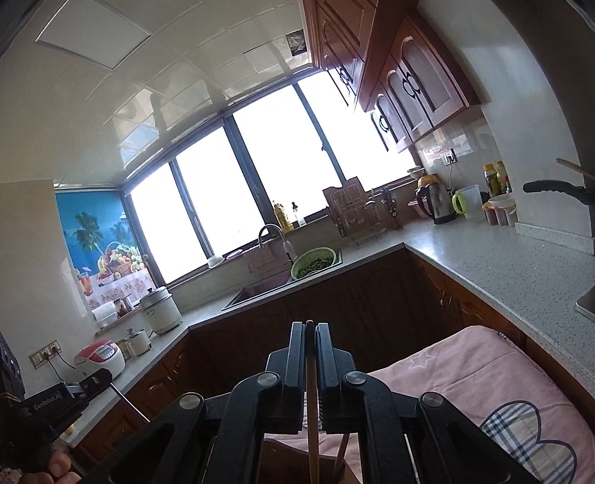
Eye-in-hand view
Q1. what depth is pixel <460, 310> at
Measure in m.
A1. approximately 0.66 m

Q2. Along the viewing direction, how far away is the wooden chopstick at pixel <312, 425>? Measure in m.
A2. approximately 0.09 m

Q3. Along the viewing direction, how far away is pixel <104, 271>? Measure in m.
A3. approximately 1.55 m

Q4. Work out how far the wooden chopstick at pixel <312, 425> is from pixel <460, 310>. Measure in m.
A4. approximately 0.77 m

